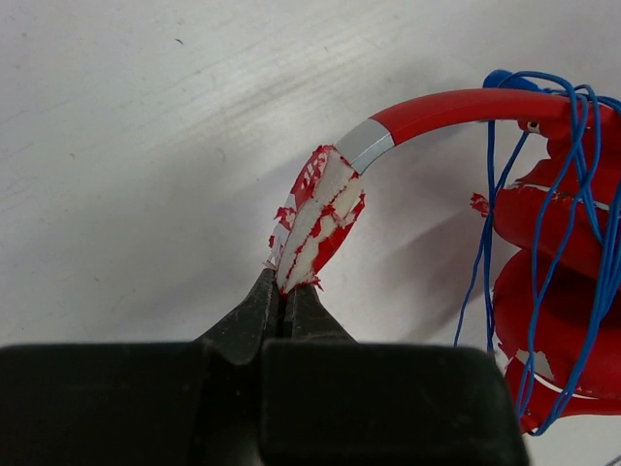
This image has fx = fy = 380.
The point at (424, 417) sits 3.1 centimeters from the camera.
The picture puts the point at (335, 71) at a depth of 19.6 centimeters.
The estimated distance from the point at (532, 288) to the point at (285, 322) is 12.4 centimeters.
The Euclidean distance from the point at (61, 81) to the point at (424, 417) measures 20.2 centimeters.
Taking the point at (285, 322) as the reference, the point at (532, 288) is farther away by 6.8 centimeters.
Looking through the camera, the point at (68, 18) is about 16.6 centimeters away.
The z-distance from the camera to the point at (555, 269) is 16.0 centimeters.
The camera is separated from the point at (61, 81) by 17.0 centimeters.
